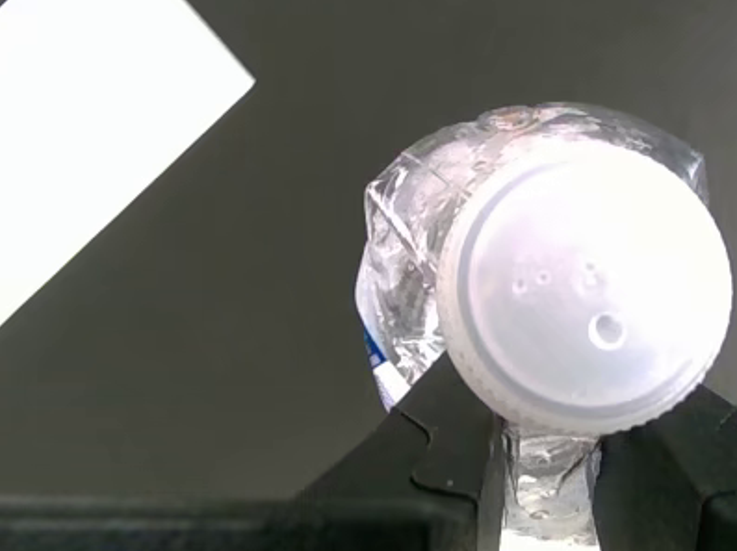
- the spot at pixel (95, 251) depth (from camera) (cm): 51
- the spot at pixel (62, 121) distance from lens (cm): 54
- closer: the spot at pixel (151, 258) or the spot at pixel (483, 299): spot at pixel (483, 299)
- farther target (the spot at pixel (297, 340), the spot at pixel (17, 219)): spot at pixel (17, 219)
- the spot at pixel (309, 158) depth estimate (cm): 47
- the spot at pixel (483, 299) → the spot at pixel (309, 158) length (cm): 41
